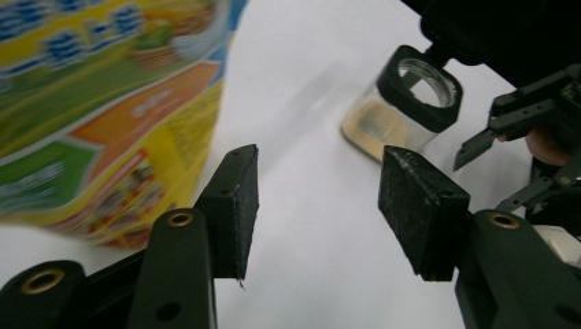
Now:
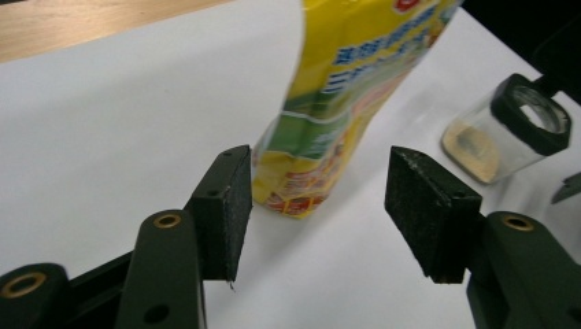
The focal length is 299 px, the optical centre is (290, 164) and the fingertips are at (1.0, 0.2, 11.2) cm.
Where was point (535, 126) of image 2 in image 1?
[422, 104]
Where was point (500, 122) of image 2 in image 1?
[390, 103]
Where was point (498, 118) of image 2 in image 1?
[386, 99]
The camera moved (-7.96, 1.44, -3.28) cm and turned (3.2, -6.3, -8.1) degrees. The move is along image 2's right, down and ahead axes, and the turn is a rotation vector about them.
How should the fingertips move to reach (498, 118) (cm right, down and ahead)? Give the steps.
Match in image 1: (386, 99)
Lens distortion: small
With the camera's turn undone = (386, 99) rotated by (-3.2, 6.3, 8.1) degrees = (430, 131)
Shift in x = 430 - 498 = -68 px
Pixels from centre = 430 - 290 = 140 px
Depth = (focal length * move right - pixels from centre * move ahead) / shift = (299 * (-7.96) - 140 * (-3.28)) / (-68) = (-2380.04 - (-459.2)) / (-68) = -1920.84 / (-68) = 28.2 cm
Right of the camera: about 19.8 cm
Down from the camera: about -4.4 cm
From the fingertips = (right, down, depth) - fingertips = (19.8, -4.4, 28.2) - (1.0, 0.2, 11.2) = (18.8, -4.6, 17.0) cm
Between the fingers? no
